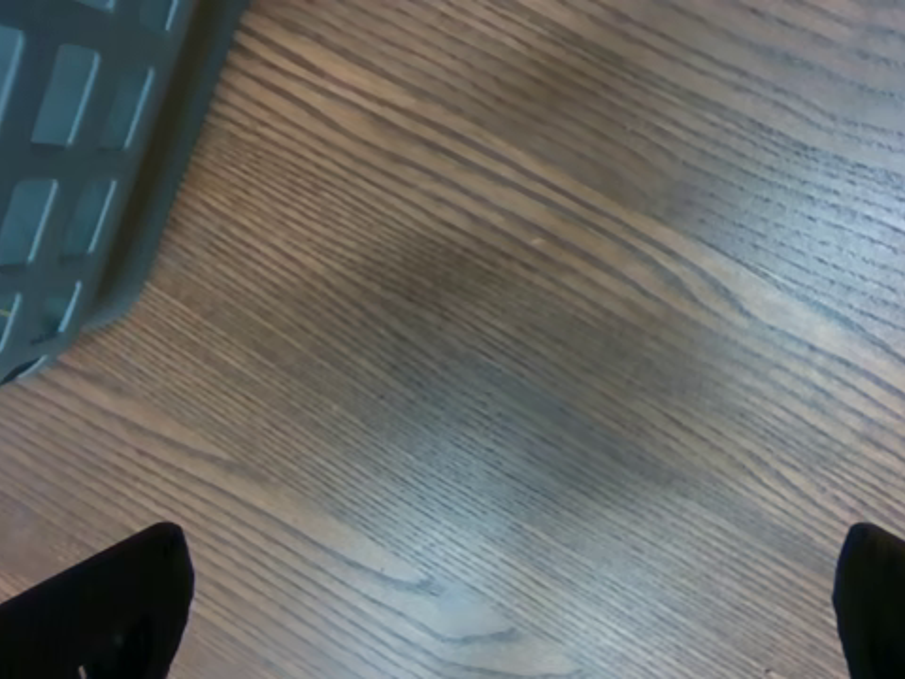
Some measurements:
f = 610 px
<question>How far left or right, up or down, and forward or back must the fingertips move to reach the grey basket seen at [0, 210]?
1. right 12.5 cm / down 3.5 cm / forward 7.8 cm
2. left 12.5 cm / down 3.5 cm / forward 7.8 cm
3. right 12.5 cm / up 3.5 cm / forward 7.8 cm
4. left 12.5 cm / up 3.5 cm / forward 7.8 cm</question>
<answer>4</answer>
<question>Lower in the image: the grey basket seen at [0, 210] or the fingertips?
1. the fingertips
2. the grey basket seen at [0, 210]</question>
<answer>1</answer>
